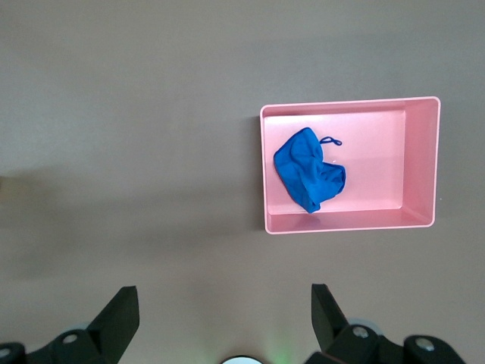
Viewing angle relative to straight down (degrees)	10
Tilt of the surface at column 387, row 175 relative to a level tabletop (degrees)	1
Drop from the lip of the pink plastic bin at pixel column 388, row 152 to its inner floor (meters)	0.093
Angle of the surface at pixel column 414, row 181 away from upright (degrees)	3
